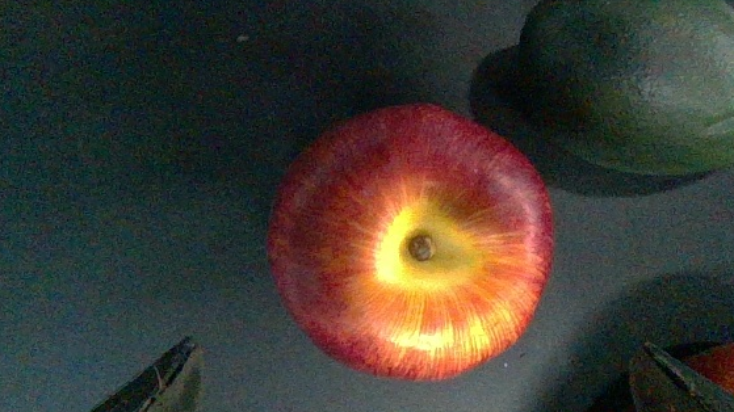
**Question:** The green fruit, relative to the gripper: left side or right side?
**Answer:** Right

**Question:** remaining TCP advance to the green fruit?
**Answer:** 7.9 cm

